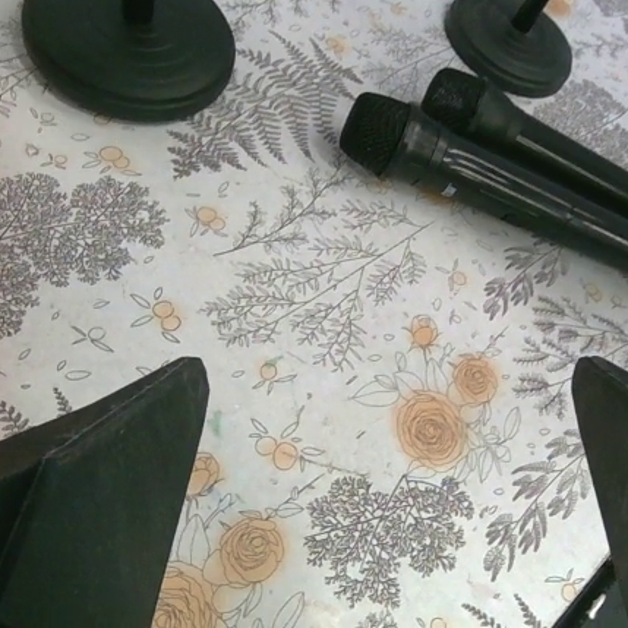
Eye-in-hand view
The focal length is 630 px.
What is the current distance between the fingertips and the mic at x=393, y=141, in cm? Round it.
23 centimeters
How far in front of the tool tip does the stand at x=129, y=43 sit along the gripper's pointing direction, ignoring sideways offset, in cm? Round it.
24 centimeters
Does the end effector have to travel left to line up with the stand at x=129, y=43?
Yes
